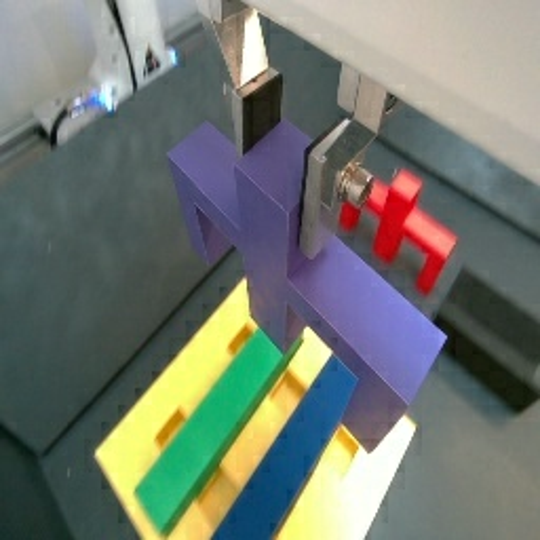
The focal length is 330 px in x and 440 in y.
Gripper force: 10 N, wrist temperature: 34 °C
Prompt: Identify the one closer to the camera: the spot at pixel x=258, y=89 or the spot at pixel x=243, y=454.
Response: It looks like the spot at pixel x=258, y=89 is nearer.

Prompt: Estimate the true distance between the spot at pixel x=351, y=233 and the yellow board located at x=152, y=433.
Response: 35.7 cm or so.

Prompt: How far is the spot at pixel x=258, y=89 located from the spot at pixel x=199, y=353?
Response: About 28.2 cm apart.

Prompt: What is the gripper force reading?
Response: The gripper force reading is 10 N.

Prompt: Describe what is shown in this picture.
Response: A gripper holds a purple piece with several prongs above a yellow base that has a green bar and a blue bar on it, with a red piece lying on the dark surface behind.

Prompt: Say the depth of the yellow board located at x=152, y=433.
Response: 33.5 cm or so.

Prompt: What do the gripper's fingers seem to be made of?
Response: Metal

